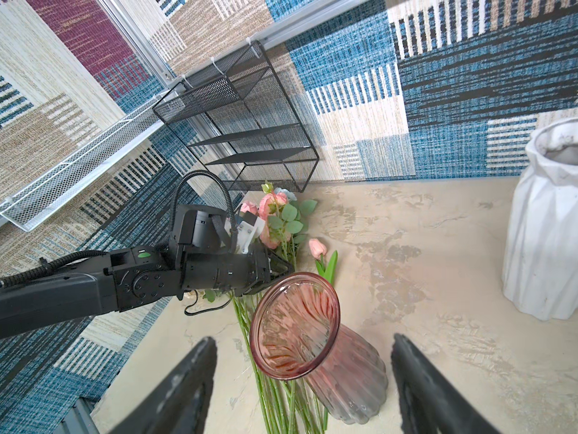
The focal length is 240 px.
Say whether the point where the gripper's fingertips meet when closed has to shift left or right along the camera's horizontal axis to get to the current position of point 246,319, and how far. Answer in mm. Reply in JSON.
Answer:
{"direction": "left", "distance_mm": 100}

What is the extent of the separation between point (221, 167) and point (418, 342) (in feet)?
2.50

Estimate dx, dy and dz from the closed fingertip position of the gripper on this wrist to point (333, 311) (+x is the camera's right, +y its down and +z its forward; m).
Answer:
(0.038, 0.036, 0.141)

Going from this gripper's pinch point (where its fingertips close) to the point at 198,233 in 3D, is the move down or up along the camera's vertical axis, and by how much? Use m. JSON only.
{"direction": "up", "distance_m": 0.027}

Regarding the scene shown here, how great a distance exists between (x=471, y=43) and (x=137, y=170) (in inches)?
32.52

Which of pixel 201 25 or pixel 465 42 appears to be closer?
pixel 465 42

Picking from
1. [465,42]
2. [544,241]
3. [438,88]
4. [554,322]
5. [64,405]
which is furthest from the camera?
[64,405]

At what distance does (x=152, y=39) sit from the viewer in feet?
2.25

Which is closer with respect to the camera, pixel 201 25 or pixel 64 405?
pixel 201 25

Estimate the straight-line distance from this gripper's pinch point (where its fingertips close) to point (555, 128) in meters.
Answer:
0.29

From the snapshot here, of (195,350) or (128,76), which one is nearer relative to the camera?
(195,350)

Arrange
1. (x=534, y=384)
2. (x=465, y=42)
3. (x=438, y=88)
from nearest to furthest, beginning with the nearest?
(x=534, y=384) → (x=465, y=42) → (x=438, y=88)

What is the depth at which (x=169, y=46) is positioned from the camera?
0.68 metres

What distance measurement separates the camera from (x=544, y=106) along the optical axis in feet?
1.24

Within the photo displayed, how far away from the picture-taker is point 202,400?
0.09 metres

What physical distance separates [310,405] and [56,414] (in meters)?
0.67

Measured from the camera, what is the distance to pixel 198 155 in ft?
2.85

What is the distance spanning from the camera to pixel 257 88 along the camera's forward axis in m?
0.64

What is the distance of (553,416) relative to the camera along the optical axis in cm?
25.4

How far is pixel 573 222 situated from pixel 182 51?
0.82m

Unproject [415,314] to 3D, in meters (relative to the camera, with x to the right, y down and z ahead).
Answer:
(0.210, 0.149, 0.389)

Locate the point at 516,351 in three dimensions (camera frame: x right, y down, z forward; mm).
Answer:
(298, 164, 301)

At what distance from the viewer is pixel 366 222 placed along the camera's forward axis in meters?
0.57

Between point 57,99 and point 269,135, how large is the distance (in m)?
0.50

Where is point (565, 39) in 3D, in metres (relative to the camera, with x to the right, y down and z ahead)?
(0.393, -0.234, 0.318)

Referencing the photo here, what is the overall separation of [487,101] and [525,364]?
393 mm

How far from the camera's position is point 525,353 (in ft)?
0.97
